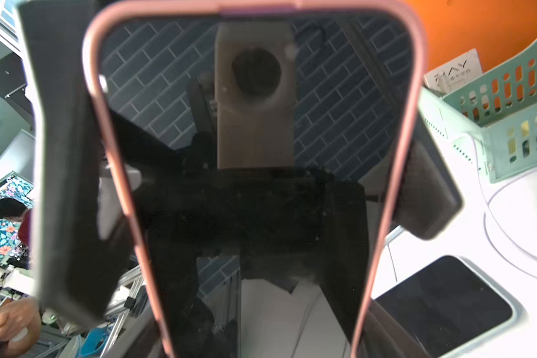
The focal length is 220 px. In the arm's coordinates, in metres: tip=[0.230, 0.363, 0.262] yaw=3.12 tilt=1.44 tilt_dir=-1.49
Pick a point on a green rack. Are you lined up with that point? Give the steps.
Green rack: pixel (514, 130)
Spot straight below the gripper: below the picture
Error right in the picture: about 0.214 m
Error up in the picture: about 0.170 m
Picture right, in the arm's axes = (cos(yaw), sin(yaw)) = (cos(3.12), sin(3.12)) = (-1.000, 0.022)
Picture up, in the arm's axes = (-sin(yaw), cos(yaw)) = (-0.022, -1.000)
Move = error right * picture right + error up * picture up = 0.214 * (-1.000, 0.022) + 0.170 * (-0.022, -1.000) = (-0.218, -0.165) m
Target = tip + move = (0.230, 0.363) + (-0.218, -0.165) = (0.012, 0.198) m
Length of the move = sqrt((-0.218)^2 + (-0.165)^2) = 0.273 m
Lined up (within 0.02 m)? 0.273 >= 0.02, so no
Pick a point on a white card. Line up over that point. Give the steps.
White card: pixel (453, 69)
Spot straight below the gripper: below the picture
Error right in the picture: about 0.235 m
Error up in the picture: about 0.287 m
Picture right, in the arm's axes = (cos(yaw), sin(yaw)) = (cos(3.12), sin(3.12)) = (-1.000, 0.022)
Picture up, in the arm's axes = (-sin(yaw), cos(yaw)) = (-0.022, -1.000)
Move = error right * picture right + error up * picture up = 0.235 * (-1.000, 0.022) + 0.287 * (-0.022, -1.000) = (-0.241, -0.282) m
Target = tip + move = (0.230, 0.363) + (-0.241, -0.282) = (-0.011, 0.081) m
Length of the move = sqrt((-0.241)^2 + (-0.282)^2) = 0.371 m
Lined up already (within 0.02 m)? 0.371 >= 0.02, so no
